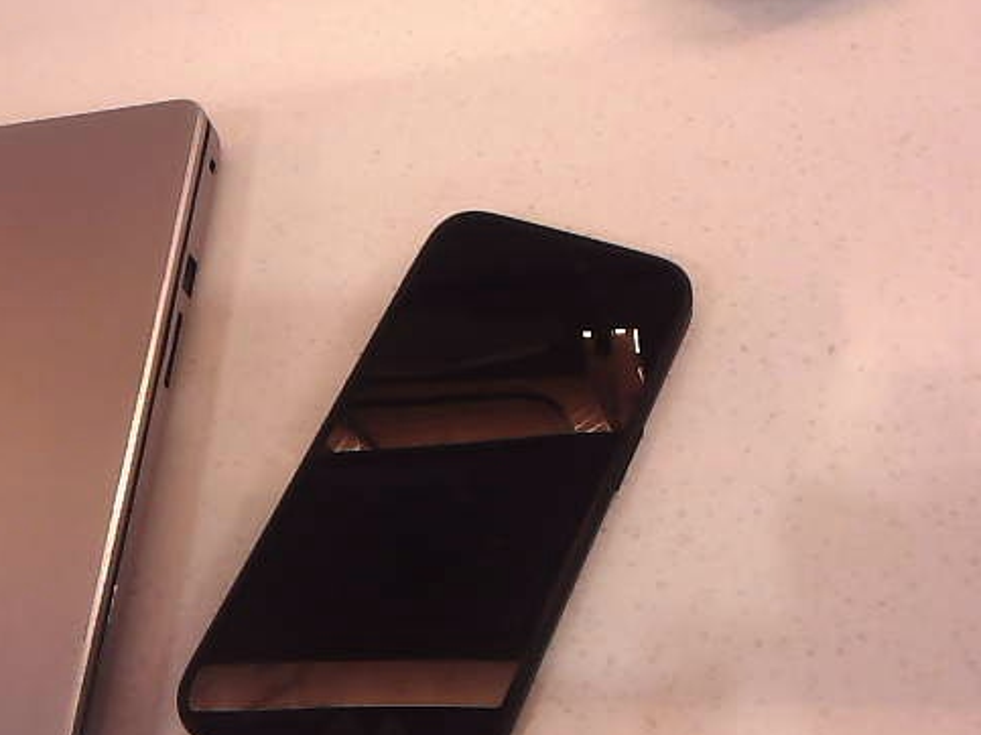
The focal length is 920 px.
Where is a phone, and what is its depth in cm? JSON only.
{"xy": [445, 524], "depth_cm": 23.5}
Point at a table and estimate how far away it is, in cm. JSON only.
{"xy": [894, 445], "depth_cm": 22.9}
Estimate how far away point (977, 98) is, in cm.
27.0
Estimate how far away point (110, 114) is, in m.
0.322
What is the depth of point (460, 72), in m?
0.321
